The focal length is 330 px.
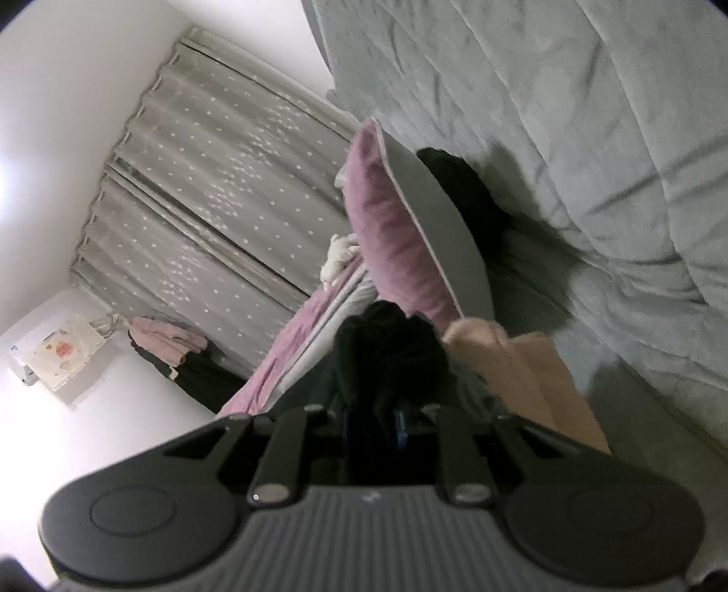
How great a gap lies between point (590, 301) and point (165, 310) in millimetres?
3230

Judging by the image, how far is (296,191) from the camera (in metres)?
2.406

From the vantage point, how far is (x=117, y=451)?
1.867 m

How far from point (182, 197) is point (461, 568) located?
2.929 metres

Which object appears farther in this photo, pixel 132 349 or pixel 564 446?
pixel 132 349

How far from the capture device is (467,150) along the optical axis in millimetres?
450

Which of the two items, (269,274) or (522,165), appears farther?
(269,274)

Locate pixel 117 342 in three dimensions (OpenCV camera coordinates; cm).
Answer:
(-245.7, 30.6, 260.3)

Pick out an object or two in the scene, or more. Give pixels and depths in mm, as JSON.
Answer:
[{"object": "curtain", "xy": [219, 191], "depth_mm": 2354}]

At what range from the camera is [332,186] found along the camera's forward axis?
245.0 centimetres

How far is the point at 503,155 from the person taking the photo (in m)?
0.333

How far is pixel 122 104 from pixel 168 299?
5.904ft

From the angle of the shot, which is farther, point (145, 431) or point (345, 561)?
point (145, 431)

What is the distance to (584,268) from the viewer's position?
34.8cm

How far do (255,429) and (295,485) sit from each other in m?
0.033

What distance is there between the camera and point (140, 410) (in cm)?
228.7

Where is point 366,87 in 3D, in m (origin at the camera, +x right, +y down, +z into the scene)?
(-0.008, -0.558, 0.715)

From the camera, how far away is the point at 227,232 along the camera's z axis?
2.480 meters
